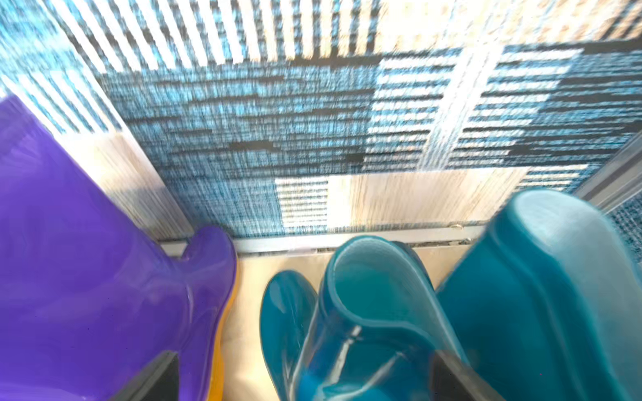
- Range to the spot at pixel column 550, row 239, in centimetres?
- It's 11.9cm away.
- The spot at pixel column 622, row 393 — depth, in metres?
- It's roughly 0.092m from the lens.
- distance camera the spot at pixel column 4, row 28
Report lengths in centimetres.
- The depth is 20.6cm.
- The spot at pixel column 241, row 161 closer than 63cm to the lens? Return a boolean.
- true
